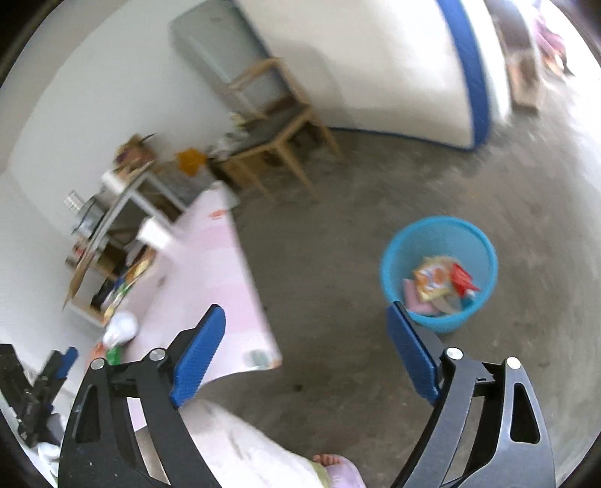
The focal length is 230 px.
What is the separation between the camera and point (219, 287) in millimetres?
326

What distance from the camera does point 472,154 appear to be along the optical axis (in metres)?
0.803

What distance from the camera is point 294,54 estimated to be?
122.4 cm

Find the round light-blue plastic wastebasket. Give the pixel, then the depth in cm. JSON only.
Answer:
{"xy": [394, 244], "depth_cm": 48.3}

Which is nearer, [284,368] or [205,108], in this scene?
[284,368]

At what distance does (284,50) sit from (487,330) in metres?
1.962

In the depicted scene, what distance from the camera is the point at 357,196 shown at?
1.038 m

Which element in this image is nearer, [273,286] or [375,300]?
[375,300]

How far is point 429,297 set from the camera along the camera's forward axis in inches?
17.65

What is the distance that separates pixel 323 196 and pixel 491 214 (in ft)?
2.626

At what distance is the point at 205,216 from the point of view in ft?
1.720

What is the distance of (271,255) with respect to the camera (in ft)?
3.598

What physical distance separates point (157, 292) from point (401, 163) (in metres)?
1.114

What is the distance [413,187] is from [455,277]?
0.576m

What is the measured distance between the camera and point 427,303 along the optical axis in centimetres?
44.8

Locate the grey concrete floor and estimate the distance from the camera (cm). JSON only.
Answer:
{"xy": [338, 338], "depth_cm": 68.0}

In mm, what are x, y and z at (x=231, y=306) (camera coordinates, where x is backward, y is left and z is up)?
(-290, 96, -78)

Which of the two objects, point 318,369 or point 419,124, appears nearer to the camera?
point 318,369

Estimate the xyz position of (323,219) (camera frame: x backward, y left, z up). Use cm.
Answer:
(-106.3, -8.9, 13.1)
